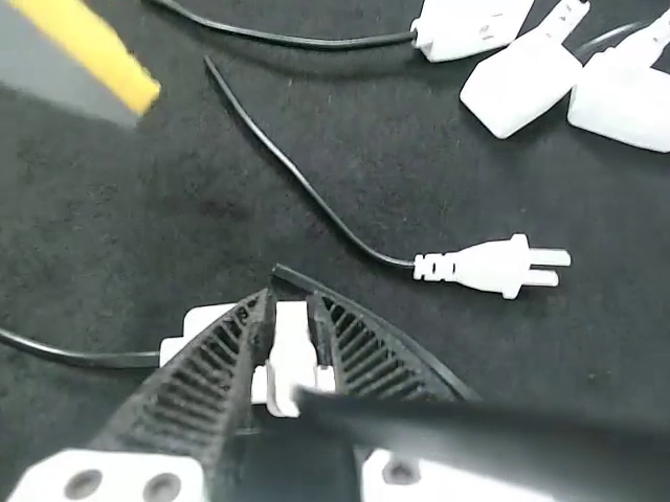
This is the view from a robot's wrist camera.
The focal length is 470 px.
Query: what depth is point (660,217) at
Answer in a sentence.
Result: The depth at point (660,217) is 8.0 inches.
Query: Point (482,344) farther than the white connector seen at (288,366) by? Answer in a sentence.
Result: Relative to the white connector seen at (288,366), point (482,344) is further back by 2.0 inches.
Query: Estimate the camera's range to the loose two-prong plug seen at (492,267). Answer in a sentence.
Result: From where the picture was taken, the loose two-prong plug seen at (492,267) is about 6.6 inches away.
